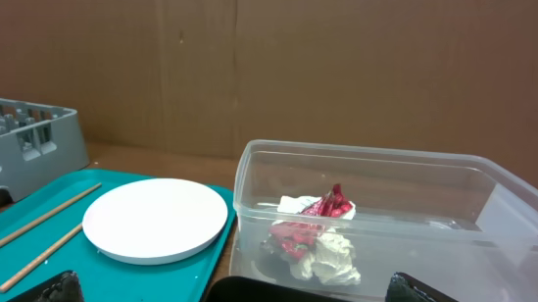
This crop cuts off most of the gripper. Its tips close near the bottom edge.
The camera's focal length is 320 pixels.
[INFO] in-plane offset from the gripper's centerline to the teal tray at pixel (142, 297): 9.1 cm left / 17.6 cm down
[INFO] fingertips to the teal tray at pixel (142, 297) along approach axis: 16.5 cm
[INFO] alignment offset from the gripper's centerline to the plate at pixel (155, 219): 10.7 cm left / 16.7 cm down
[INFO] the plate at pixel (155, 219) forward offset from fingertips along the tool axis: 29.5 cm
